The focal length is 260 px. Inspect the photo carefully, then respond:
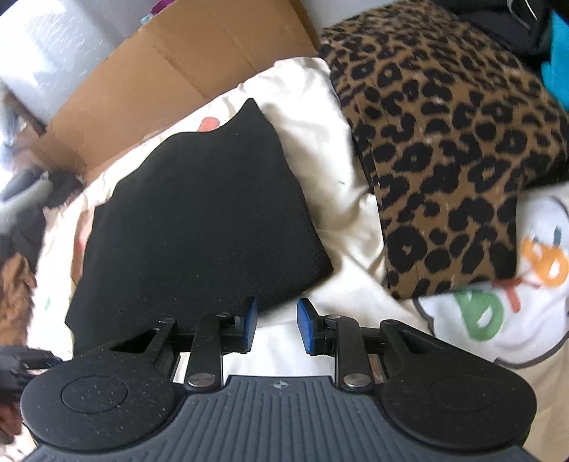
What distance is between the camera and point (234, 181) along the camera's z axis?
0.232 meters

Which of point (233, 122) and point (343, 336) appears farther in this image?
point (233, 122)

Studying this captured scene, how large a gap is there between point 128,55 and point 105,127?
0.799 feet

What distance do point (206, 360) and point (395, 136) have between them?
0.591ft

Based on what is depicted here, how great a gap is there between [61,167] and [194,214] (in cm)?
80.0

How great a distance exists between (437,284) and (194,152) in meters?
0.277

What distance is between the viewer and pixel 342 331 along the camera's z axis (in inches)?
3.26

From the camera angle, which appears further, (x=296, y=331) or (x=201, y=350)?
(x=296, y=331)

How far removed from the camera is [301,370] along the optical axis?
0.157 meters

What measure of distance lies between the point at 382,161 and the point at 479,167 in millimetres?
73

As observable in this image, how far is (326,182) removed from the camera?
0.711 ft

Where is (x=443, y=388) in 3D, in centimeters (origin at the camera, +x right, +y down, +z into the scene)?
(3.9, 3.5, 4.7)

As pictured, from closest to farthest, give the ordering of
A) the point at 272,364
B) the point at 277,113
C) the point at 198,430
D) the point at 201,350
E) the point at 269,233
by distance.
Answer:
1. the point at 198,430
2. the point at 201,350
3. the point at 272,364
4. the point at 269,233
5. the point at 277,113

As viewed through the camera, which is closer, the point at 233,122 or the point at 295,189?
the point at 295,189

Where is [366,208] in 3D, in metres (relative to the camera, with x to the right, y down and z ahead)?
(0.065, -0.025, 0.195)

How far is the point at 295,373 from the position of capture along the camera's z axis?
0.158 m

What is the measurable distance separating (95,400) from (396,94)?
22.6 centimetres

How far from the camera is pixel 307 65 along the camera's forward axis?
0.303 m

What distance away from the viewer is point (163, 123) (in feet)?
1.644

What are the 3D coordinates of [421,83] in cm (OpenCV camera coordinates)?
(10.4, -11.7, 15.0)

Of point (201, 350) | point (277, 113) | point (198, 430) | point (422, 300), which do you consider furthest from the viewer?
point (277, 113)

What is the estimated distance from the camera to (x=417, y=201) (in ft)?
0.526

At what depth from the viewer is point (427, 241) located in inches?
5.98
